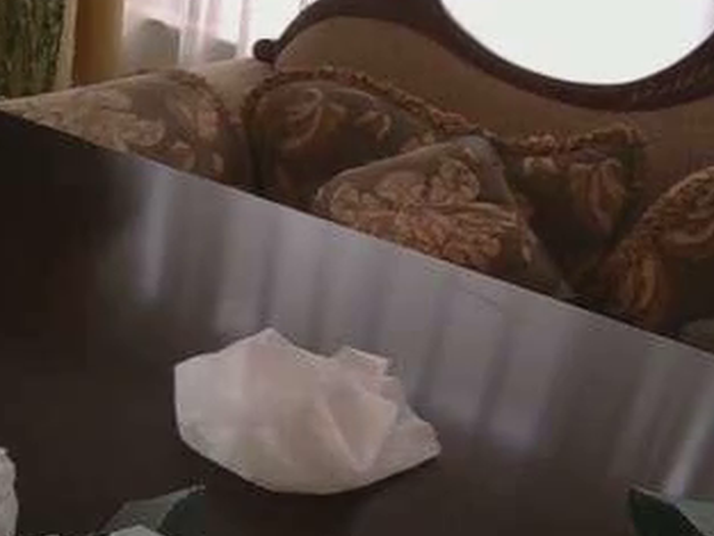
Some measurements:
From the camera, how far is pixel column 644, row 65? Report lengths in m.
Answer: 2.129 m
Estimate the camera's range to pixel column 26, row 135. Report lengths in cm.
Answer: 57.5 cm
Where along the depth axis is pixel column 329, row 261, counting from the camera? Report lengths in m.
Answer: 0.478 m
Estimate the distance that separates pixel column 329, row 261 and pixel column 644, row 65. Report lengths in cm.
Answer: 185.7 cm
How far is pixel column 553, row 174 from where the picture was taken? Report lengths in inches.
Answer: 57.8 in
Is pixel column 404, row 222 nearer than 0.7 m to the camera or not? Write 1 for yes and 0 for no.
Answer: 0
